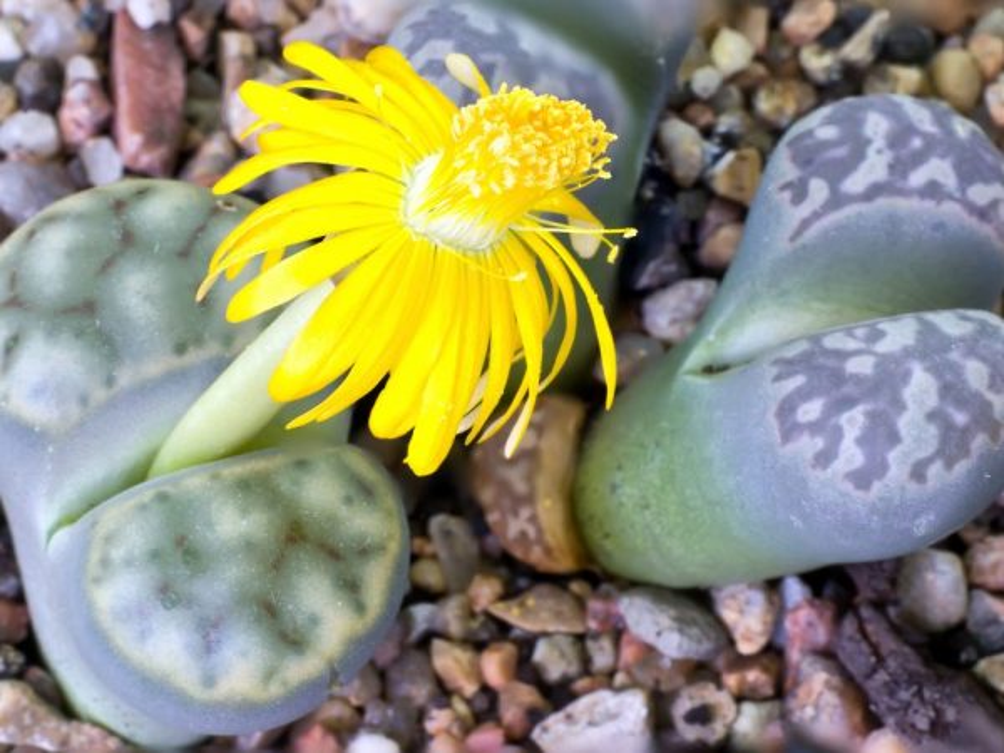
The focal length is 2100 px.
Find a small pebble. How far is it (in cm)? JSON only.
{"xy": [671, 623], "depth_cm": 14.7}
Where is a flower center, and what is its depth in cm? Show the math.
Location: (502, 166)
Endpoints: (407, 223), (591, 114)
Span in the image = √((591 - 407)² + (223 - 114)²) = 214 px
Real span ≈ 1.2 cm
Depth = focal length × real span / span in the image = 2100 × 1.2 / 214 = 11.8 cm
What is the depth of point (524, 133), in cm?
11.7
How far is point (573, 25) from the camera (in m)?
0.14
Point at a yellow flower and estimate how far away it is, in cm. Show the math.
Location: (420, 243)
Endpoints: (313, 46), (507, 450)
Span in the image = √((507 - 313)² + (450 - 46)²) = 448 px
Real span ≈ 2.5 cm
Depth = focal length × real span / span in the image = 2100 × 2.5 / 448 = 11.7 cm
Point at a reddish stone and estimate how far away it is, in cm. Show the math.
Location: (148, 96)
Endpoints: (126, 12), (153, 174)
Span in the image = √((153 - 126)² + (174 - 12)²) = 164 px
Real span ≈ 1.3 cm
Depth = focal length × real span / span in the image = 2100 × 1.3 / 164 = 16.6 cm
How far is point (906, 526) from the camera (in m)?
0.13
